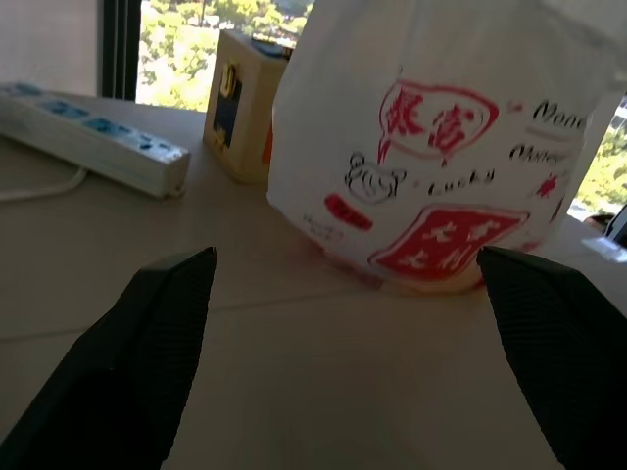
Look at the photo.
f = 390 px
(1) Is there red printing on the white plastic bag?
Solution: Yes, the white plastic bag has red printing on it.
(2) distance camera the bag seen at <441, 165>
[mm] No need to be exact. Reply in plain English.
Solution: The depth is 244 millimetres.
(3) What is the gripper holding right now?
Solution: Nothing, it's empty.
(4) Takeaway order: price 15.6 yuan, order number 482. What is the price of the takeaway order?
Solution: 15.6 yuan
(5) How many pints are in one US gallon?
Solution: 8 pints
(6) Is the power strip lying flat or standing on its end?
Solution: The power strip is lying flat.
